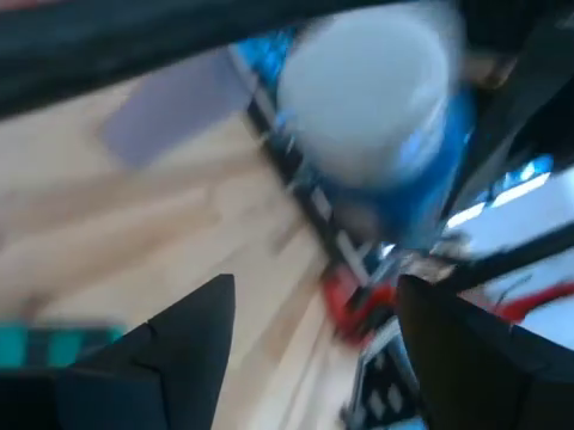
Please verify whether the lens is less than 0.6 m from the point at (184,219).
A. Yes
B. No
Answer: A.
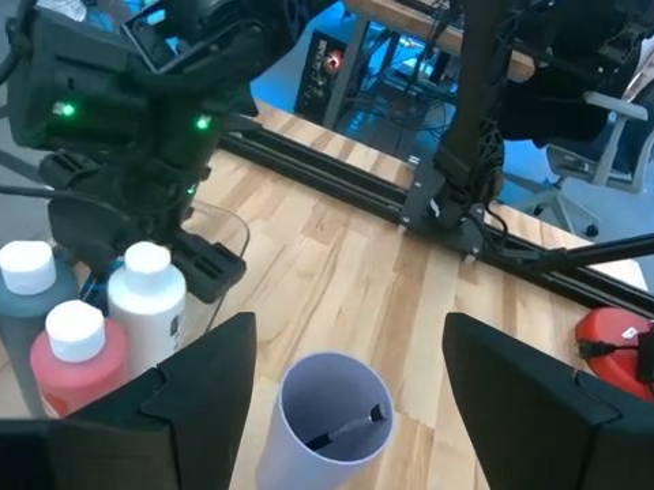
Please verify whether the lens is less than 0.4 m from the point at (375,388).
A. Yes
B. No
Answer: A.
